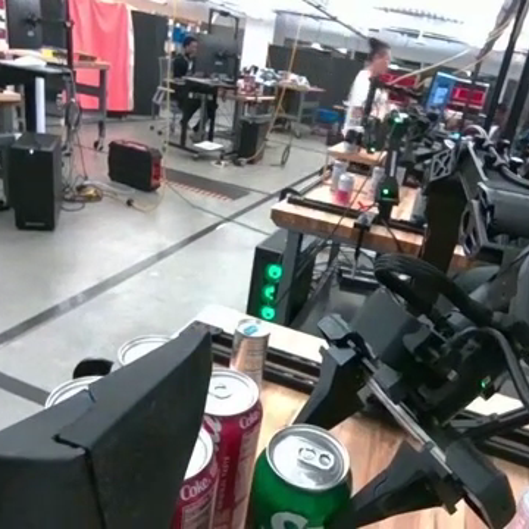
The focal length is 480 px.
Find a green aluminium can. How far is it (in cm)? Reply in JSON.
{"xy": [300, 491], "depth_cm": 28.6}
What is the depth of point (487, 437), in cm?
74.3
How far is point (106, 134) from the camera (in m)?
5.358
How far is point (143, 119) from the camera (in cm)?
586.4
